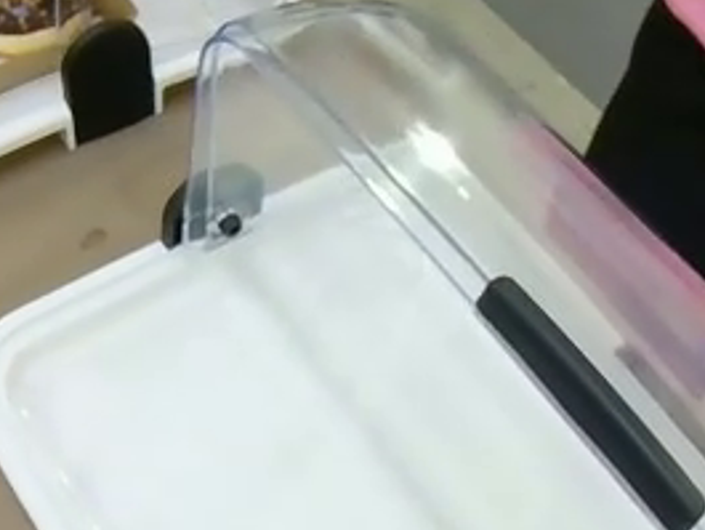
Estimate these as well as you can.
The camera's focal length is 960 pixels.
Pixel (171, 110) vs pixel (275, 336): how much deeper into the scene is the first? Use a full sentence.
The range offset of pixel (171, 110) beyond pixel (275, 336) is 9.4 cm.
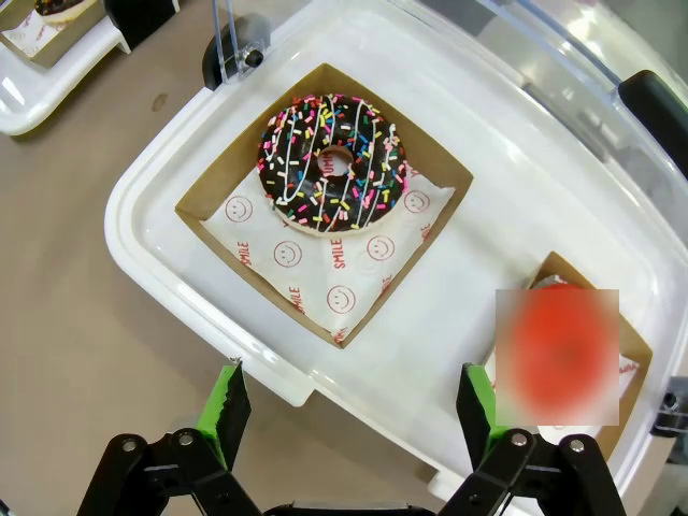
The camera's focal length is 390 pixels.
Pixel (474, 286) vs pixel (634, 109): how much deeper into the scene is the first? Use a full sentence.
The range offset of pixel (474, 286) beyond pixel (634, 109) is 18.1 cm.
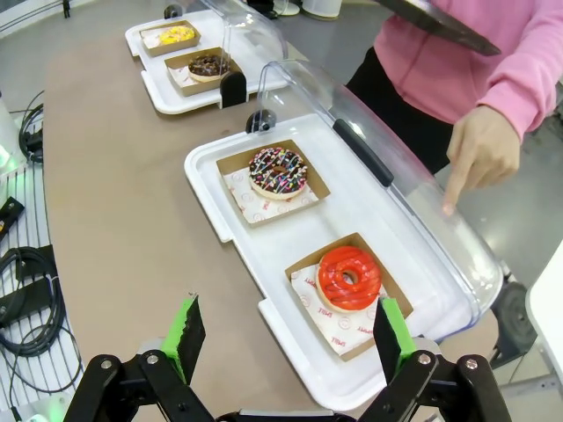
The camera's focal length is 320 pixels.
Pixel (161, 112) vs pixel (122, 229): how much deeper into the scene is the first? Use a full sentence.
The range offset of pixel (161, 112) beyond pixel (122, 229) is 11.1 cm.
